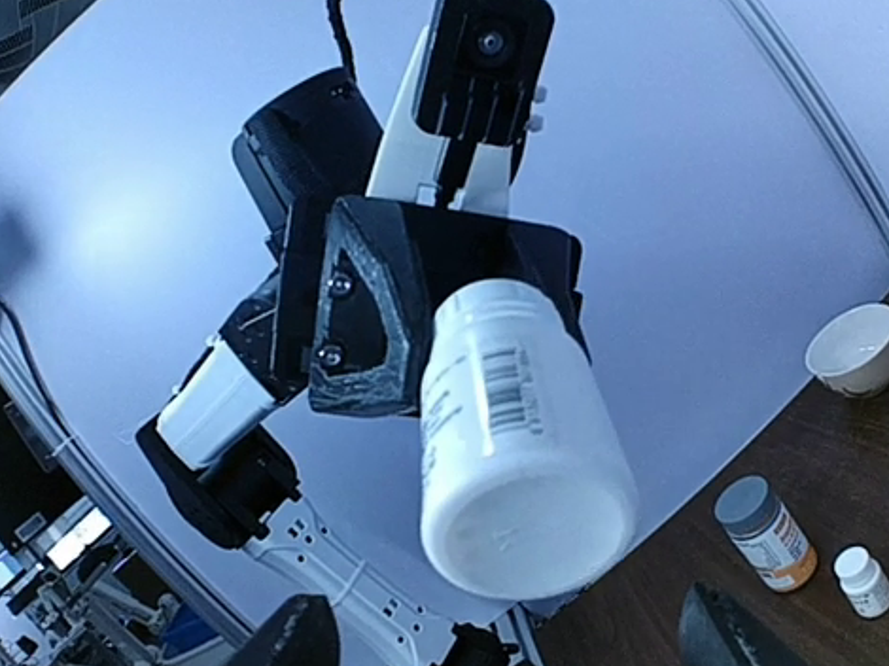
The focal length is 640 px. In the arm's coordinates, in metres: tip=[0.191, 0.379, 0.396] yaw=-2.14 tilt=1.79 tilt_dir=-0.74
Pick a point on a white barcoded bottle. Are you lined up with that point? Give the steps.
White barcoded bottle: at (528, 487)
Where the gripper would land if lowered vertically: (507, 629)
Offset right in the picture ~ 0.019 m
Offset up in the picture ~ -0.004 m
Picture right, in the arm's axes = (cos(yaw), sin(yaw)) = (cos(-2.14), sin(-2.14)) = (-0.539, -0.842)
Picture up, in the arm's axes = (-sin(yaw), cos(yaw)) = (0.842, -0.539)
Move = offset right * picture right + offset up * picture up = 0.019 * (-0.539, -0.842) + (-0.004) * (0.842, -0.539) = (-0.014, -0.014) m
New position = tip + move = (0.191, 0.379) + (-0.014, -0.014) = (0.177, 0.365) m
Distance to move = sqrt((-0.014)**2 + (-0.014)**2) = 0.01980 m
Lined up (within 0.02 m)? 0.01980 < 0.02, so yes
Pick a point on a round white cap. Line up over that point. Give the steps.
Round white cap: at (855, 568)
Where the gripper would land if lowered vertically: (507, 629)
Offset right in the picture ~ 0.086 m
Offset up in the picture ~ 0.277 m
Picture right, in the arm's axes = (cos(yaw), sin(yaw)) = (cos(-2.14), sin(-2.14)) = (-0.539, -0.842)
Picture up, in the arm's axes = (-sin(yaw), cos(yaw)) = (0.842, -0.539)
Move = offset right * picture right + offset up * picture up = 0.086 * (-0.539, -0.842) + 0.277 * (0.842, -0.539) = (0.187, -0.222) m
New position = tip + move = (0.191, 0.379) + (0.187, -0.222) = (0.378, 0.157) m
Distance to move = sqrt(0.187**2 + (-0.222)**2) = 0.290 m
Already lined up (within 0.02 m)? 0.290 >= 0.02, so no
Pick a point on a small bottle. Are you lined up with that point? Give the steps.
Small bottle: at (755, 517)
Where the gripper would land if lowered vertically: (507, 629)
Offset right in the picture ~ 0.049 m
Offset up in the picture ~ 0.353 m
Picture right, in the arm's axes = (cos(yaw), sin(yaw)) = (cos(-2.14), sin(-2.14)) = (-0.539, -0.842)
Picture up, in the arm's axes = (-sin(yaw), cos(yaw)) = (0.842, -0.539)
Move = offset right * picture right + offset up * picture up = 0.049 * (-0.539, -0.842) + 0.353 * (0.842, -0.539) = (0.271, -0.232) m
New position = tip + move = (0.191, 0.379) + (0.271, -0.232) = (0.462, 0.147) m
Distance to move = sqrt(0.271**2 + (-0.232)**2) = 0.357 m
Lined up (within 0.02 m)? 0.357 >= 0.02, so no
